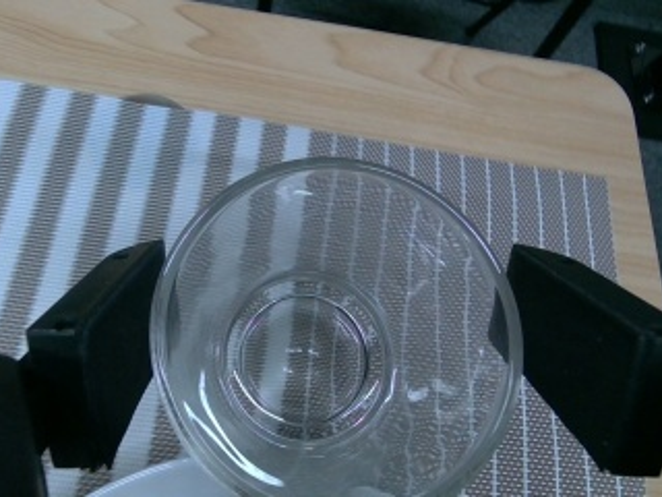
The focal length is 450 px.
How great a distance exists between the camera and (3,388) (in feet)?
0.186

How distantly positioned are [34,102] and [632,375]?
0.235 metres

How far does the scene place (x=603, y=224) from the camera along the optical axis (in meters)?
0.231

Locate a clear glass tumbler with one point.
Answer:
[334,328]

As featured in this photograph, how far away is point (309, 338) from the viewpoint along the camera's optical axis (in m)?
0.164

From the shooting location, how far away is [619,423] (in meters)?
0.074

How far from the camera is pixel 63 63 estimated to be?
202 millimetres

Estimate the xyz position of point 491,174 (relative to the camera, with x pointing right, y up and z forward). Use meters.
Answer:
(0.078, 0.036, 0.228)

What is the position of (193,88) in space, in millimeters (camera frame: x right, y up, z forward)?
(-67, 78, 211)

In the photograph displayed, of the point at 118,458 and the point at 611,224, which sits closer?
the point at 118,458

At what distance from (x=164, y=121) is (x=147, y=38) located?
0.049 meters

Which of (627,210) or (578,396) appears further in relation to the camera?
(627,210)

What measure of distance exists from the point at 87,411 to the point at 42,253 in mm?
139

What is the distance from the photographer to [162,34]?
0.714 feet

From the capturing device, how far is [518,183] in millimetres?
229

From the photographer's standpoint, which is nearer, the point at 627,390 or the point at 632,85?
the point at 627,390

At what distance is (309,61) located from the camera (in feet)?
0.750

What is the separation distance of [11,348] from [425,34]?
3.526ft
